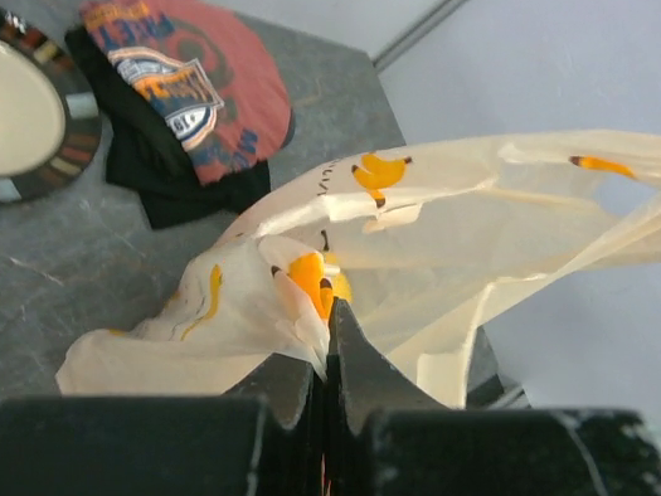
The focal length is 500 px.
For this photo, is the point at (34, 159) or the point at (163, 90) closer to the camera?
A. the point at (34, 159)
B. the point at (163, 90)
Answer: A. the point at (34, 159)
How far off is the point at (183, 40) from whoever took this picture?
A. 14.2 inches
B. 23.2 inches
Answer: B. 23.2 inches
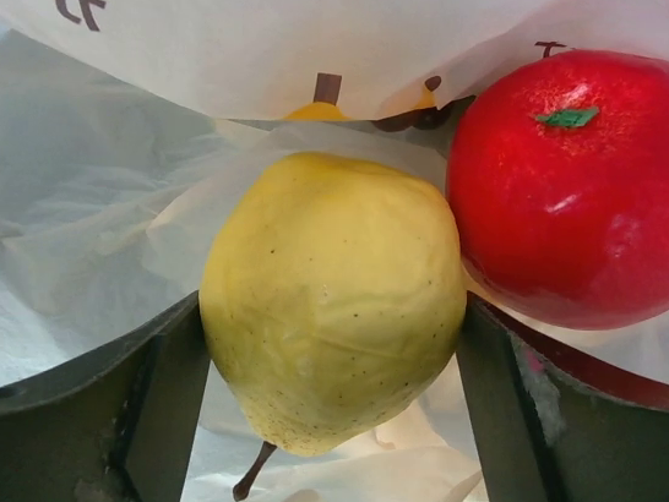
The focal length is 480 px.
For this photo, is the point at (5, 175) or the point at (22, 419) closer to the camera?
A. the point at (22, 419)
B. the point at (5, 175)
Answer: A. the point at (22, 419)
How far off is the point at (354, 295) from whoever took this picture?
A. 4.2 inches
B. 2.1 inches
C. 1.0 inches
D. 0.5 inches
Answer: A. 4.2 inches
